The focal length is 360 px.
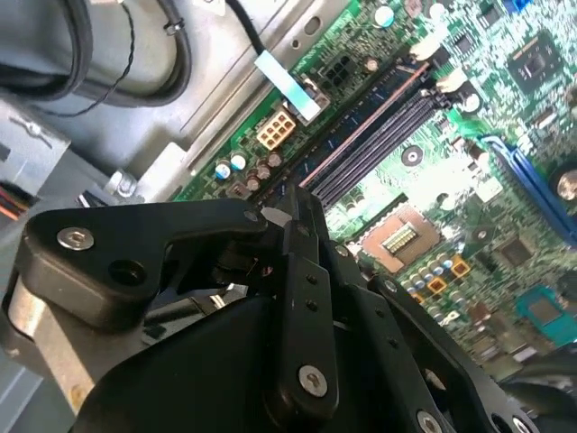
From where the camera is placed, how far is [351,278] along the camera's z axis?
0.109 metres

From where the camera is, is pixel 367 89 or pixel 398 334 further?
pixel 367 89

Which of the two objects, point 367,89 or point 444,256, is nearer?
point 367,89

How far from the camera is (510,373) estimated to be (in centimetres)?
22.9

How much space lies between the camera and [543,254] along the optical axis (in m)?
0.234

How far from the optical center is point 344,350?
8.2 cm

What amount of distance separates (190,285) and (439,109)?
0.150 metres

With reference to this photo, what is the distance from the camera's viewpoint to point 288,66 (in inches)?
7.11

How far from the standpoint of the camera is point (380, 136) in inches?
7.30

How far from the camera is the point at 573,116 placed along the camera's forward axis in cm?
19.0

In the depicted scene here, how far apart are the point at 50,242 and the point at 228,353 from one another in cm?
3.9

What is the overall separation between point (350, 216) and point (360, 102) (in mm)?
69

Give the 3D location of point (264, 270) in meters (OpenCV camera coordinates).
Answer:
(-0.007, 0.017, 0.110)

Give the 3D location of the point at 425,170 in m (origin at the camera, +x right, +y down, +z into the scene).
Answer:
(0.078, -0.026, 0.202)

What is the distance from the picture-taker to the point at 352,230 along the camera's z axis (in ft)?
0.718

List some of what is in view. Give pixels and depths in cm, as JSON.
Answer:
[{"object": "ram", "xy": [361, 126], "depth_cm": 15.2}]

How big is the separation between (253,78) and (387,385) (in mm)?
160

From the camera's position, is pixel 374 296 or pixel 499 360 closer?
pixel 374 296
